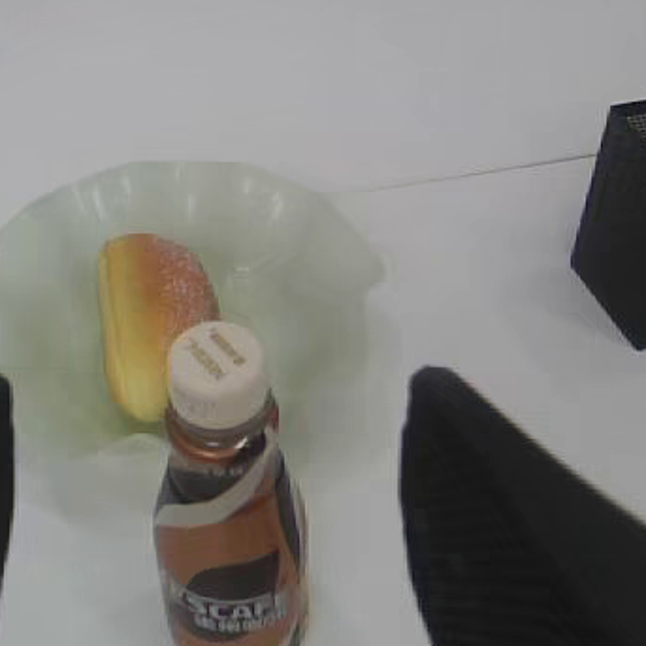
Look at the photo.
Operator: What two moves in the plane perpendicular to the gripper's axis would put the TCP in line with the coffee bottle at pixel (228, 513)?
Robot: Move the gripper 0.010 m to the right and 0.135 m down.
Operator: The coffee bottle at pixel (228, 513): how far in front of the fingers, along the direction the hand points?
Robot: About 0.146 m along the axis.
